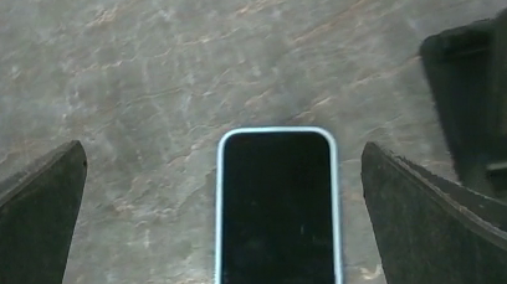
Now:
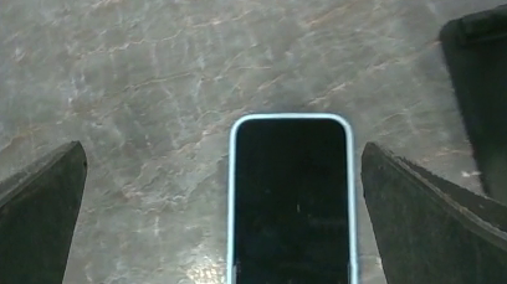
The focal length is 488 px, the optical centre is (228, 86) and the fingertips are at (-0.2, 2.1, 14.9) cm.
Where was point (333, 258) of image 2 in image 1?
[318, 268]
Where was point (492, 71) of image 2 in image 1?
[470, 84]
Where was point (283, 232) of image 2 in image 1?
[270, 243]
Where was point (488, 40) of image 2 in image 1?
[466, 54]
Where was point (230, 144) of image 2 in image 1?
[218, 158]
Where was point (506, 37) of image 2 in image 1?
[483, 51]
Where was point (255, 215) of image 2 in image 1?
[242, 226]
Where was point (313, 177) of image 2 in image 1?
[298, 190]
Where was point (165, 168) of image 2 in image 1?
[156, 181]
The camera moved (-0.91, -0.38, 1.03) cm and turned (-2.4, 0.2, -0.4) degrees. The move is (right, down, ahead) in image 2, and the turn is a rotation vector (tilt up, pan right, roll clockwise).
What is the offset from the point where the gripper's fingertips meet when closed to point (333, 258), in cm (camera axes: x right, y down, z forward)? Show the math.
Match in image 1: (318, 268)
Lens distortion: small
With the camera's turn undone = (318, 268) rotated by (2.4, -0.2, 0.4) degrees = (314, 246)
Disparity in x = 314 - 333 = -19 px
Pixels from centre = 314 - 228 = 86 px
Depth = (focal length × move right - pixels from centre × move ahead) / disparity = (488 × (-0.91) - 86 × 1.03) / (-19) = (-444.08 - 88.58) / (-19) = -532.66 / (-19) = 28.0 cm
Right of the camera = (x - centre x) × depth / focal length = (333 - 228) × 28.0 / 488 = 6.0 cm
Down from the camera = (y - centre y) × depth / focal length = (258 - 86) × 28.0 / 488 = 9.9 cm
From the fingertips = (right, down, depth) - fingertips = (6.0, 9.9, 28.0) - (-0.2, 2.1, 14.9) = (6.2, 7.8, 13.1) cm
Is that point where the fingertips would close? no
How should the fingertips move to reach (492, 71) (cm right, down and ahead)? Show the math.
Match in image 1: (470, 84)
Lens distortion: small
With the camera's turn undone = (470, 84) rotated by (2.4, -0.2, 0.4) degrees = (468, 65)
Disparity in x = 468 - 492 = -24 px
Pixels from centre = 468 - 228 = 240 px
Depth = (focal length × move right - pixels from centre × move ahead) / disparity = (488 × (-0.91) - 240 × 1.03) / (-24) = (-444.08 - 247.2) / (-24) = -691.28 / (-24) = 28.8 cm
Right of the camera = (x - centre x) × depth / focal length = (492 - 228) × 28.8 / 488 = 15.6 cm
Down from the camera = (y - centre y) × depth / focal length = (71 - 86) × 28.8 / 488 = -0.9 cm
From the fingertips = (right, down, depth) - fingertips = (15.6, -0.9, 28.8) - (-0.2, 2.1, 14.9) = (15.8, -3.0, 13.9) cm
Is that point where the fingertips would close? no
